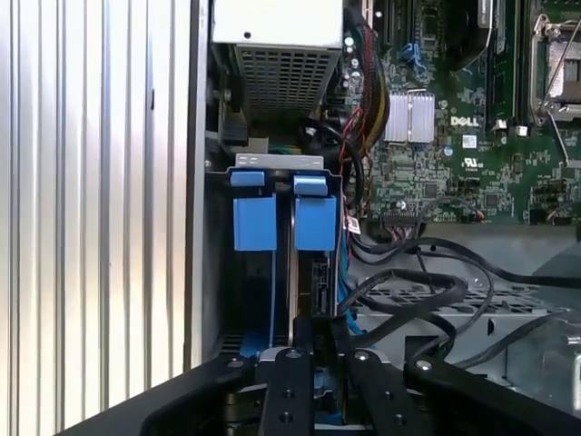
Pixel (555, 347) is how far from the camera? Approx. 20.3 cm
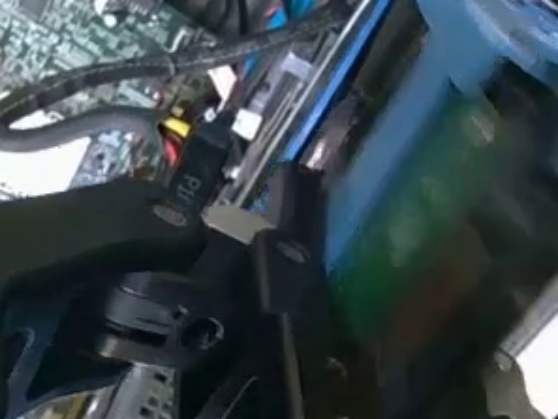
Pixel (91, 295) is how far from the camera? Approx. 10.5 cm
